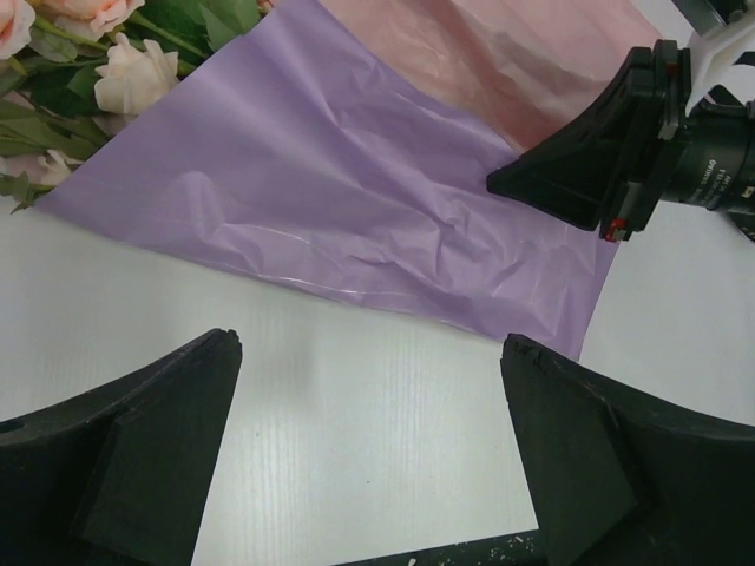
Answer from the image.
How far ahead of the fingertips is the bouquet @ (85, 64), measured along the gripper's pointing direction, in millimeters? approximately 177 mm
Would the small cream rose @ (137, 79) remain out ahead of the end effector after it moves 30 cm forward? no
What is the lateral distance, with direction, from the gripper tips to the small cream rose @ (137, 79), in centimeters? 11.8 cm left
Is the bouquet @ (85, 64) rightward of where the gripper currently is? no
